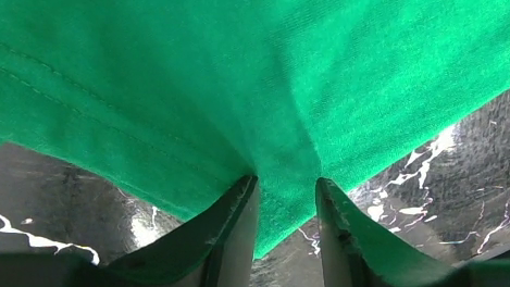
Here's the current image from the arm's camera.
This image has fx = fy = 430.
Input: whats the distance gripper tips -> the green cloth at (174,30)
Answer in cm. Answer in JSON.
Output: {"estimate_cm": 6.8}
